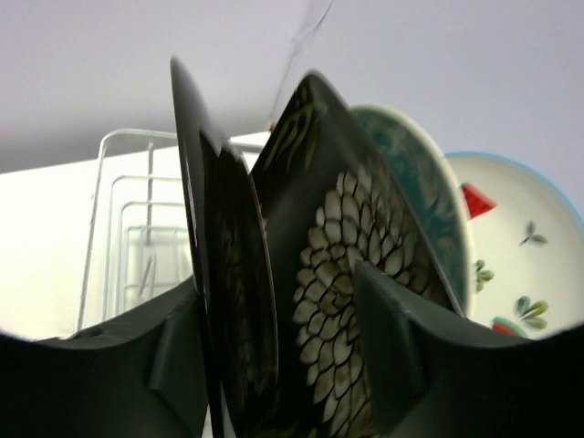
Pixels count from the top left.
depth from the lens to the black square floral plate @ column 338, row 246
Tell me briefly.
Around 19.4 centimetres.

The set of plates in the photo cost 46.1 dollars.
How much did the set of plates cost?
The set of plates cost 46.1 dollars.

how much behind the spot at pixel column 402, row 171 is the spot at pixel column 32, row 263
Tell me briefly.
Looks like 11.8 centimetres.

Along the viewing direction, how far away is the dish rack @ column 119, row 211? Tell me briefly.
35.4 centimetres, roughly.

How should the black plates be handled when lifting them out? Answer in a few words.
Gently, gripping by the edges

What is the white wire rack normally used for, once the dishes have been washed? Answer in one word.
Drying

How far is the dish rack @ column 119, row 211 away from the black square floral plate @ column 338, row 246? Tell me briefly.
roughly 25.3 centimetres

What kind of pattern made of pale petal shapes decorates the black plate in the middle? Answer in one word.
Floral

